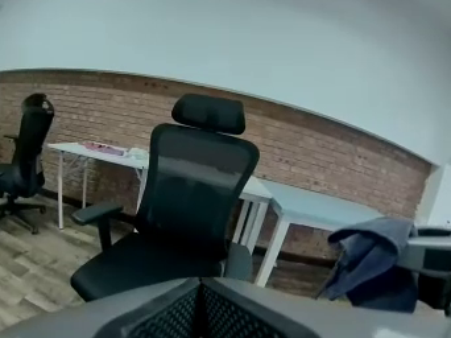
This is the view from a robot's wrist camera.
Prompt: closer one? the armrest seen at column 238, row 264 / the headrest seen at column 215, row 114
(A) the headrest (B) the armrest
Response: B

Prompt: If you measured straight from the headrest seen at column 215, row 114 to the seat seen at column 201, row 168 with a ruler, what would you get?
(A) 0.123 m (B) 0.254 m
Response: B

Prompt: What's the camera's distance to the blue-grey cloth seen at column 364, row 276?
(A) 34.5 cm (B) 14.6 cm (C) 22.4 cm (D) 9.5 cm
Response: B

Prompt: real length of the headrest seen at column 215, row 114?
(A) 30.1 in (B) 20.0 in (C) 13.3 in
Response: C

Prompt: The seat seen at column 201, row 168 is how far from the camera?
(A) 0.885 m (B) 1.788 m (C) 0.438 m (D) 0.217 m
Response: A

